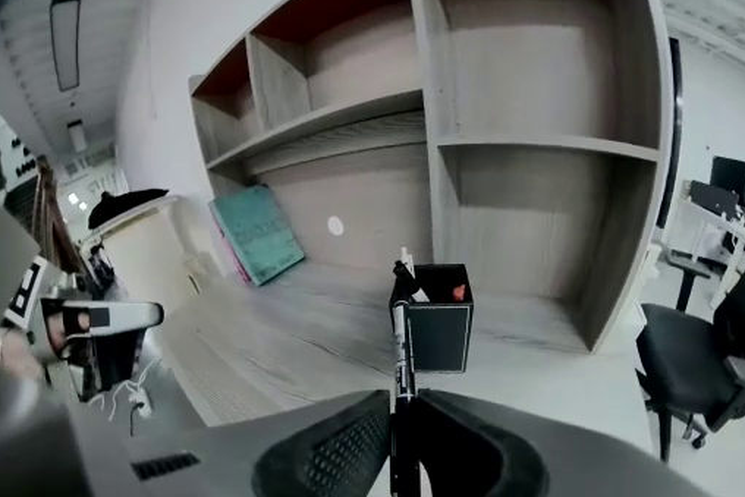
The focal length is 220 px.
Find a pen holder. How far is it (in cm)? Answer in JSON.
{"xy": [442, 323], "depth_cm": 23.0}
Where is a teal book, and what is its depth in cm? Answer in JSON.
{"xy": [248, 216], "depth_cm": 50.4}
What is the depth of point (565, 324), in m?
0.320
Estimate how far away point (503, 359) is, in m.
0.284
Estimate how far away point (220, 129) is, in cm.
43.5
